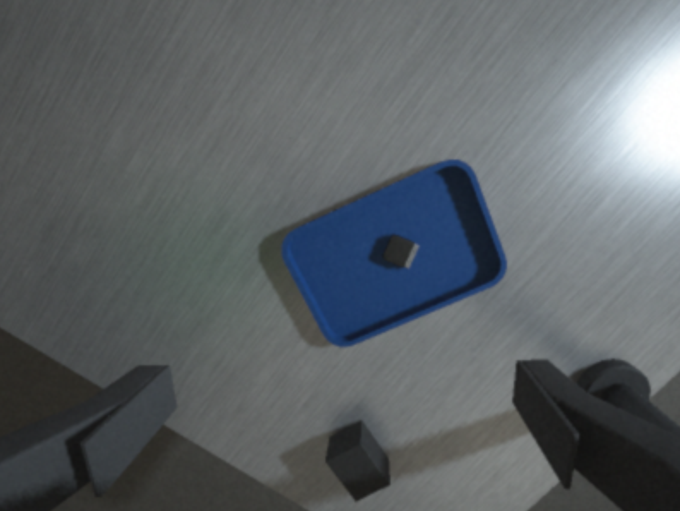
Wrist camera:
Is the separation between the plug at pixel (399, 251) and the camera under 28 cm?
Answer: no
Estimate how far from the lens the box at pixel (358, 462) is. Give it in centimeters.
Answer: 42.1 cm.
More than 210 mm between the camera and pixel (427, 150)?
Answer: yes
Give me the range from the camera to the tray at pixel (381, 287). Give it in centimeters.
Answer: About 41.1 cm from the camera.
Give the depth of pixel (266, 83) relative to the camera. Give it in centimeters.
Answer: 37.7 cm, roughly.
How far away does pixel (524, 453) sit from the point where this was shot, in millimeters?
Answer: 446 mm, roughly.
